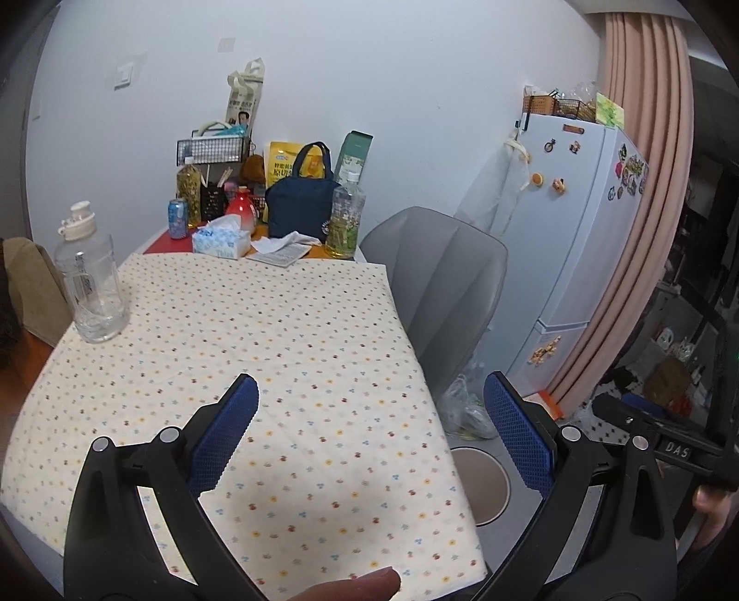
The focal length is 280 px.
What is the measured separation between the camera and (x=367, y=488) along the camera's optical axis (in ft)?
0.88

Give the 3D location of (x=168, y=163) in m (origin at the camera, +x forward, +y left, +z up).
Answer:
(0.840, 0.808, 0.535)

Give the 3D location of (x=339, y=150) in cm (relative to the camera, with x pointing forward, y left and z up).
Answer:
(100.5, 11.5, 57.0)

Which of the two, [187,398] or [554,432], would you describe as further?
[187,398]

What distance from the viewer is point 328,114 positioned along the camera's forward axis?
0.92 metres

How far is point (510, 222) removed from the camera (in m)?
1.16

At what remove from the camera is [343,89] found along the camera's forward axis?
2.872ft

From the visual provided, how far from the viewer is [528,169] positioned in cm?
102.1

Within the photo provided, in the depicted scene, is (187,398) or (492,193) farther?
(492,193)

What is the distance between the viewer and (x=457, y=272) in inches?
30.88

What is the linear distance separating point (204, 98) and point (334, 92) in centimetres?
51.0

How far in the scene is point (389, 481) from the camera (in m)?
0.28

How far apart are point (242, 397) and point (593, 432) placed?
79.19 inches

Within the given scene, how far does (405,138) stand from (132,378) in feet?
3.84

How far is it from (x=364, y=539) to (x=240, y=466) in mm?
158

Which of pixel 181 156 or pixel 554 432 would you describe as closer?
pixel 554 432

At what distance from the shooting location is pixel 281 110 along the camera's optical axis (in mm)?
867
